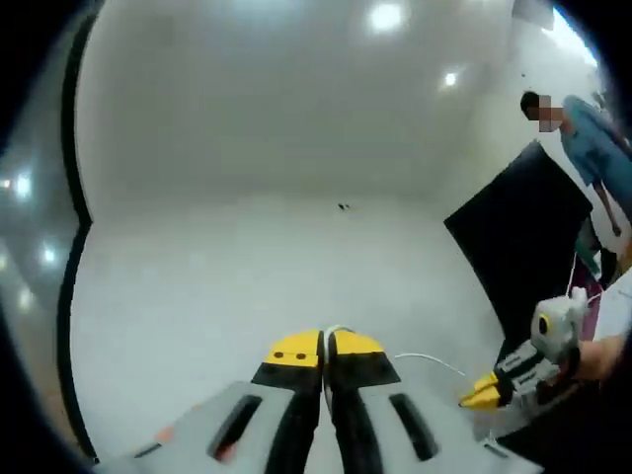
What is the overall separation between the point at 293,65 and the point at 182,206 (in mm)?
987

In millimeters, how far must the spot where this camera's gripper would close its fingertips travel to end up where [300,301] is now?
746

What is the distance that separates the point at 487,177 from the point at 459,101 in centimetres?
78.4

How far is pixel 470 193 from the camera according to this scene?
68.04 inches

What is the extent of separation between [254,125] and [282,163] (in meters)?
0.318

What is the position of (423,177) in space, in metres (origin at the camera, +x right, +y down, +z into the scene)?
(1.018, -0.599, 1.850)

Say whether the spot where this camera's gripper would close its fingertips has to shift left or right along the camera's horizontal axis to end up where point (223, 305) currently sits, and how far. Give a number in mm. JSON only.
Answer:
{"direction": "left", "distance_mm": 362}

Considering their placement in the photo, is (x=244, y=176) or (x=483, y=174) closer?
(x=244, y=176)

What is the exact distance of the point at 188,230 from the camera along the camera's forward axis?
88.3 centimetres

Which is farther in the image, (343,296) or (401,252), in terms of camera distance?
(401,252)

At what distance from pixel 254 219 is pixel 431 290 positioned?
114.2 centimetres

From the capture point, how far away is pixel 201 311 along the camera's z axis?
63.8 cm

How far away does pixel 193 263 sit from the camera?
77.0 cm

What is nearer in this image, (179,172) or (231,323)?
(231,323)

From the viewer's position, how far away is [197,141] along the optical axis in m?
0.902

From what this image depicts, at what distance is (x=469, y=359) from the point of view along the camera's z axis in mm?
810

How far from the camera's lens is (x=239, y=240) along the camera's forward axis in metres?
0.966

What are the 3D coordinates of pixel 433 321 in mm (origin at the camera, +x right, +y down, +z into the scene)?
(618, 464, 968)

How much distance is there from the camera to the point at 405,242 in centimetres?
145.0

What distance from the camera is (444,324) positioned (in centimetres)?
97.4

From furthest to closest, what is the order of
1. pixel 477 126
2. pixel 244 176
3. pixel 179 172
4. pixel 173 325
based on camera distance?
pixel 477 126 > pixel 244 176 > pixel 179 172 > pixel 173 325

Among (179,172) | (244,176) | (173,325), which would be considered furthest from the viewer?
(244,176)

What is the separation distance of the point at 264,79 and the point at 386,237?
125.9 cm

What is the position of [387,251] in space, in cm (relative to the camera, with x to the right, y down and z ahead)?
(42.9, 9.0, 130.2)

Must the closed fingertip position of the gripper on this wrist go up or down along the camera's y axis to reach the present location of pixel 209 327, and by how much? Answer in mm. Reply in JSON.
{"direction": "down", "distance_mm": 264}

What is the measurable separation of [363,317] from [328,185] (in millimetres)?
989

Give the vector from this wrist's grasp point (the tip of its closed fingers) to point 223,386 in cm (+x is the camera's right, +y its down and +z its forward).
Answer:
(-30.1, 41.5, 35.1)
